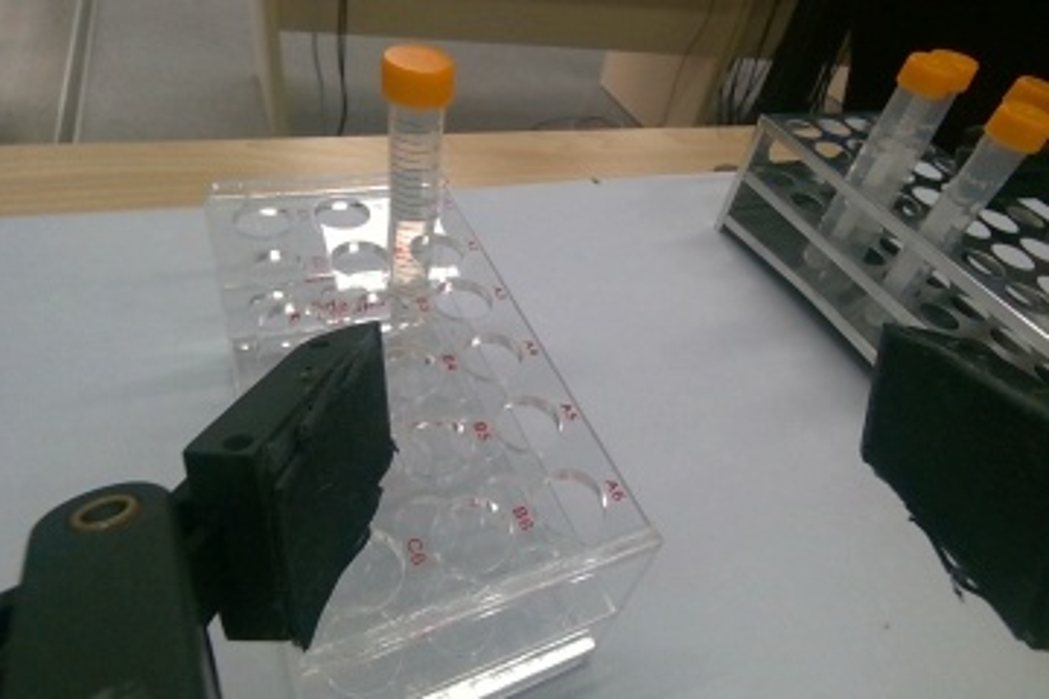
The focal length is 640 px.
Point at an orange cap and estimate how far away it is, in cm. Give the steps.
Pixel: (418, 65)
Endpoints: (383, 77), (453, 77)
Apparent size = 453 - 383 = 70 px
Real size: about 1.9 cm
Depth = focal length * real size / apparent size = 640 * 1.9 / 70 = 17.4 cm
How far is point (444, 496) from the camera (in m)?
0.140
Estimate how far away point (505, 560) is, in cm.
13.2
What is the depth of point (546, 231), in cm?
34.7
